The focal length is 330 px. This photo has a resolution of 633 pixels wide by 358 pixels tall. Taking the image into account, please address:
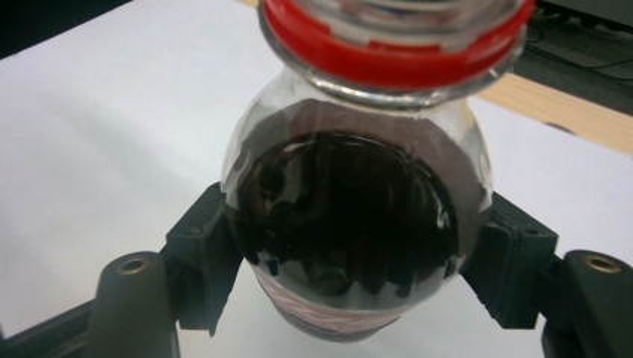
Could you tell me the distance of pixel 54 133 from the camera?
1.029 feet

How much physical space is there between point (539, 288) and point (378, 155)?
1.84 inches

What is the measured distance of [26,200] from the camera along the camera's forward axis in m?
0.268

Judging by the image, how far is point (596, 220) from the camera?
0.846ft

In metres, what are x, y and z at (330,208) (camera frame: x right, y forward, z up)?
(0.003, 0.065, -0.006)

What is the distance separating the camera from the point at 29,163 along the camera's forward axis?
291 millimetres

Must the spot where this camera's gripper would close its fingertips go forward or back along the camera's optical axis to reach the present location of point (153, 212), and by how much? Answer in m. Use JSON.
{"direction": "forward", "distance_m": 0.148}

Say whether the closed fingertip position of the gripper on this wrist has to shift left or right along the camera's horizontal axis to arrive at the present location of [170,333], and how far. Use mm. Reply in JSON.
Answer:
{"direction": "left", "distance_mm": 31}

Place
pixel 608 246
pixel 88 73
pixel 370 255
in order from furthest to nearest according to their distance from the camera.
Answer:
pixel 88 73, pixel 608 246, pixel 370 255

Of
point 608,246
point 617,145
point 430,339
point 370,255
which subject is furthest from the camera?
point 617,145

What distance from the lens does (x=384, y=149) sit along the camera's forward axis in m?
0.065

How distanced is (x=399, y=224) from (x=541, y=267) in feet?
0.115

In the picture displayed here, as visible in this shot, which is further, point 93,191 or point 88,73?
point 88,73

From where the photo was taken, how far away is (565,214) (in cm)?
26.1

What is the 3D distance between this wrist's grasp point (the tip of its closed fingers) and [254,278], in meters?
0.143

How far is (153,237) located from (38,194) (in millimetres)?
117

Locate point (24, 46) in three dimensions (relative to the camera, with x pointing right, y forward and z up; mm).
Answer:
(-356, 395, 161)

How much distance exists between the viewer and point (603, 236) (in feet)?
0.817

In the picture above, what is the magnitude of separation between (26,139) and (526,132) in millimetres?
484

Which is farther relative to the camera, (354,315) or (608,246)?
(608,246)

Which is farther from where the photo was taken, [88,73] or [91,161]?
[88,73]

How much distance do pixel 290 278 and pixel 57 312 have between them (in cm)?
23.1

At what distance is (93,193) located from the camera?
10.71 inches

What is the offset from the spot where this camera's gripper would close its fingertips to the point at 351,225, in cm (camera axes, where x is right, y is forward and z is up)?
(-0.2, -4.8, -0.3)

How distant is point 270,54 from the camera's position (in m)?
0.394

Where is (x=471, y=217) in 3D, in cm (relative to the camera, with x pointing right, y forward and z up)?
(3.5, 7.3, -0.9)
